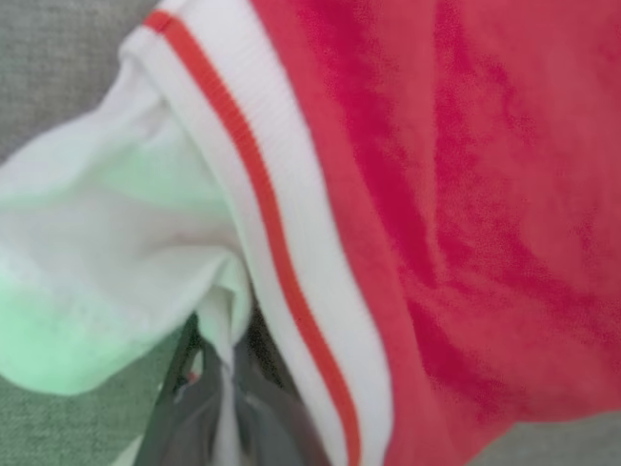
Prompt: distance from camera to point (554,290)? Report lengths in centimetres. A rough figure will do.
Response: 13 centimetres

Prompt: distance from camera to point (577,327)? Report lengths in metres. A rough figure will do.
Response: 0.13 metres

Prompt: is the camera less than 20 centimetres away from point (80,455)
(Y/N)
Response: Y

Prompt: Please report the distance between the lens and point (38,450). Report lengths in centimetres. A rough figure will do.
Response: 10 centimetres

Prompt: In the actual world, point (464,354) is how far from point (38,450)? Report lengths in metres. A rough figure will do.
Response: 0.11 metres

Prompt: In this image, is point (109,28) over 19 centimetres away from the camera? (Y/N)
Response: N

